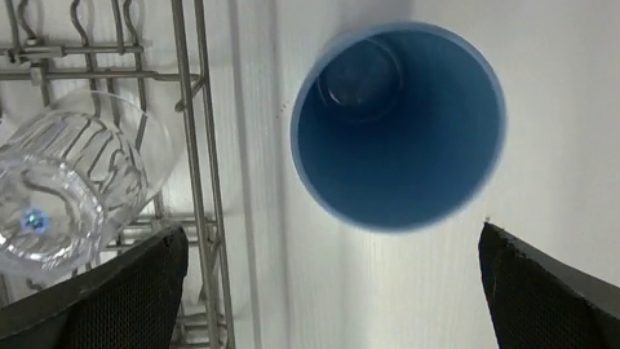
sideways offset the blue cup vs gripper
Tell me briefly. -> 3.9 cm to the right, roughly.
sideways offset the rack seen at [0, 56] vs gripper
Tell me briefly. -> 19.4 cm to the left, roughly.
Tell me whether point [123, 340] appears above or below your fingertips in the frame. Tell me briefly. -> In the frame, point [123, 340] is below the fingertips.
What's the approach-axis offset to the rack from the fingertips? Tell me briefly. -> The rack: 15.8 cm.
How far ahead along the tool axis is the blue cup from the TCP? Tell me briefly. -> Approx. 12.3 cm.
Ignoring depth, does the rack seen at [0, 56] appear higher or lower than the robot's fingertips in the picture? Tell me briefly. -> In the picture, the rack seen at [0, 56] appears higher than the robot's fingertips.
